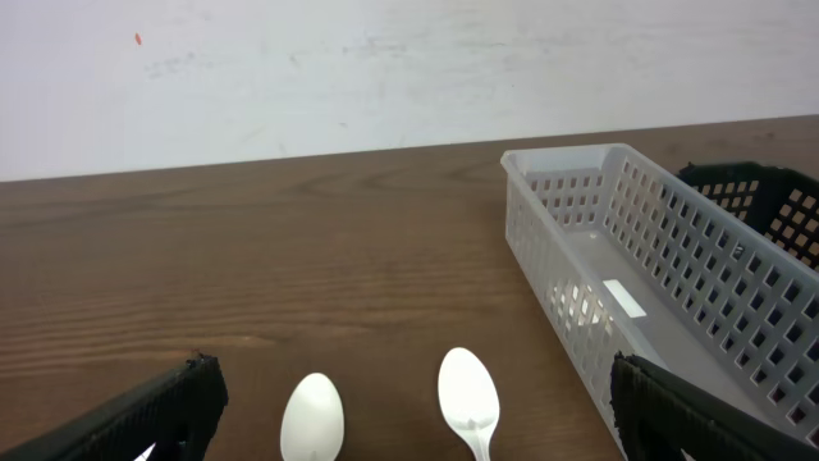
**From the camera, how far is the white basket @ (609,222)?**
16.2 in

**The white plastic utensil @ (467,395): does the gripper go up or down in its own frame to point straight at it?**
Down

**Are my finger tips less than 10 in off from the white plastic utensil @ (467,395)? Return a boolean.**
True

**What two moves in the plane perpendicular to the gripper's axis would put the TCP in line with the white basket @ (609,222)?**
Right by 7.7 in, down by 4.0 in

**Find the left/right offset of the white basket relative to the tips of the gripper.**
Right by 7.7 in

